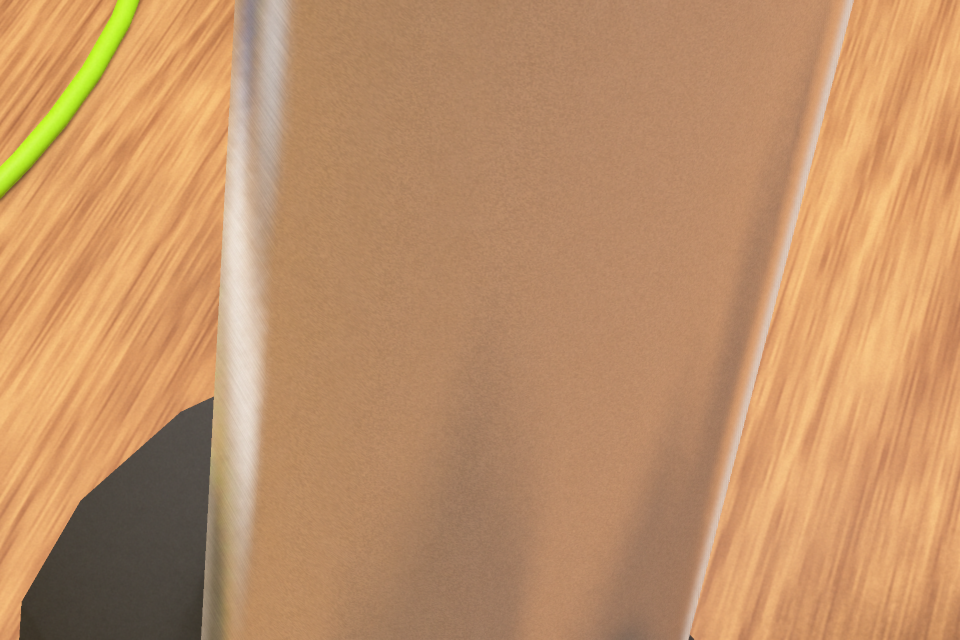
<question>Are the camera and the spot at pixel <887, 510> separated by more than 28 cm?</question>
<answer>Yes.</answer>
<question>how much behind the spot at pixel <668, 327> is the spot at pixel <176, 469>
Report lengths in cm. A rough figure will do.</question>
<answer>10</answer>
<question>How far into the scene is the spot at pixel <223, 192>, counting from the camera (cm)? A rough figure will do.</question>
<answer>63</answer>
